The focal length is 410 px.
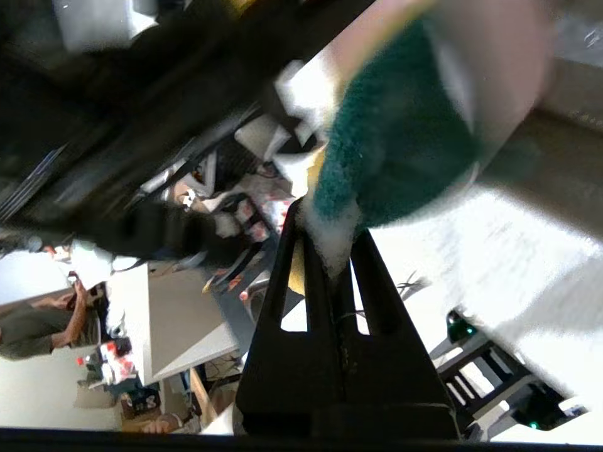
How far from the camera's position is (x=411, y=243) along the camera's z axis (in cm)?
34.5

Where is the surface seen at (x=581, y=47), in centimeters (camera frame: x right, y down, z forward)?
(26.3, -16.8, 38.8)

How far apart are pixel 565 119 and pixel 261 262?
0.40m

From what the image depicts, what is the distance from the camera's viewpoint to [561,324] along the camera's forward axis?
25.7 centimetres

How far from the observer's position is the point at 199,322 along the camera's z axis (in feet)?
5.68

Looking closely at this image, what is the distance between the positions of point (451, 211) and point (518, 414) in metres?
0.94

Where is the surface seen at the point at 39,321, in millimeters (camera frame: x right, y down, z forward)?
(-2134, 781, 3182)

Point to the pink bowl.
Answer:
[499, 68]

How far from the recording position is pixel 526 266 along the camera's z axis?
0.27 metres

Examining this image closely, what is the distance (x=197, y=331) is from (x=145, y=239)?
137.5 centimetres

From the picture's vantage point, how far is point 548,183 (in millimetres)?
283

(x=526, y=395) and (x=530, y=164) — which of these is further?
(x=526, y=395)

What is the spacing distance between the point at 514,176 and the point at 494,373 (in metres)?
0.79

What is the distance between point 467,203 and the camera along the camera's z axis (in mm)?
298

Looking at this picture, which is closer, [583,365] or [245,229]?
[583,365]

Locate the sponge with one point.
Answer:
(389, 162)

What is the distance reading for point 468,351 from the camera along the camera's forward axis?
37.17 inches

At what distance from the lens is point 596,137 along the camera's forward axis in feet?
1.27

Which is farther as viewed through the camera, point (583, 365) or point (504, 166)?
point (504, 166)
